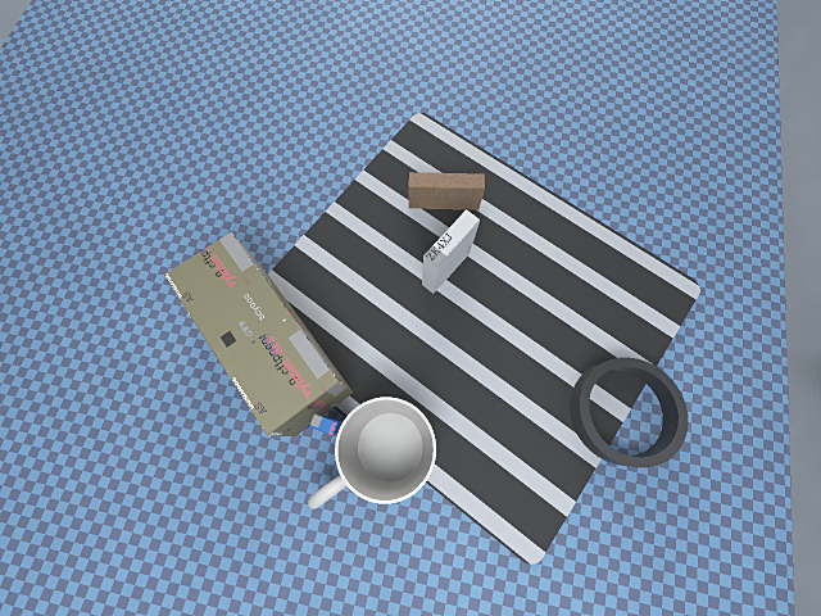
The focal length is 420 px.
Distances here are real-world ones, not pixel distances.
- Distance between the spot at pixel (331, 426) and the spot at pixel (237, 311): 11.6 cm
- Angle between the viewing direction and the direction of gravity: 17 deg
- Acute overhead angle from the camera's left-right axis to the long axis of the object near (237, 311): 52 deg
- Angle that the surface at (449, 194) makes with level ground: 89 deg
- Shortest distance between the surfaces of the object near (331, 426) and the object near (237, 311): 0.4 cm
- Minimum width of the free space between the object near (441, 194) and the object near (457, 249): 4.1 cm
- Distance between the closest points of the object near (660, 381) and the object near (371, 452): 13.1 cm
